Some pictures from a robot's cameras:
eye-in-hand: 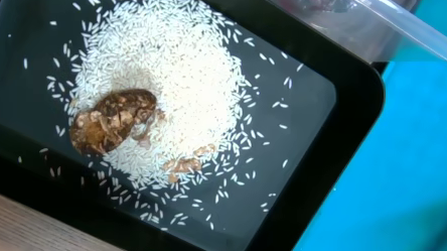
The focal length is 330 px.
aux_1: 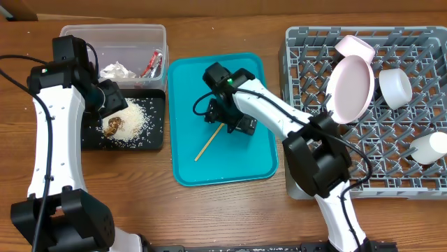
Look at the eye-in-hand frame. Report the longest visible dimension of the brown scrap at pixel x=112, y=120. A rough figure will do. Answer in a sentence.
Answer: It's about 67 millimeters long.
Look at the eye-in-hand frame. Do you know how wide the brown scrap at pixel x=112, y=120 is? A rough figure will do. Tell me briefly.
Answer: Maybe 30 millimeters.
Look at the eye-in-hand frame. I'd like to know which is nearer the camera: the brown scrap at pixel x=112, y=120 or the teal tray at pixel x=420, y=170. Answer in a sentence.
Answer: The brown scrap is the nearer one.
